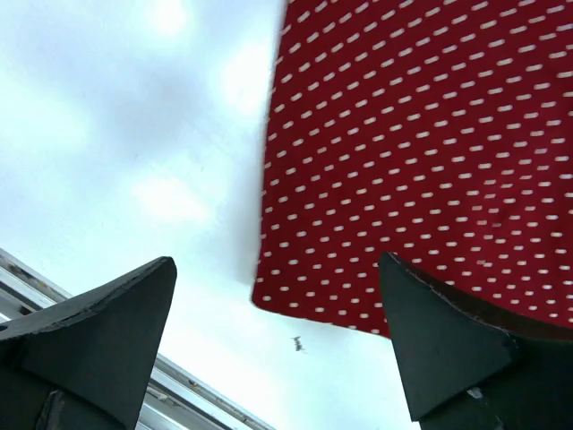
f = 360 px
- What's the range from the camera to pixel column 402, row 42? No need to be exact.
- 22 cm
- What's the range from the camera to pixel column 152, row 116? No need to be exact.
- 23 cm
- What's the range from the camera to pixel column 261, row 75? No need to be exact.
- 23 cm
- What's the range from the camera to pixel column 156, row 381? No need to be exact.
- 27 cm
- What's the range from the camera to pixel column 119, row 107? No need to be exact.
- 23 cm
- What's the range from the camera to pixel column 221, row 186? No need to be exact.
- 24 cm
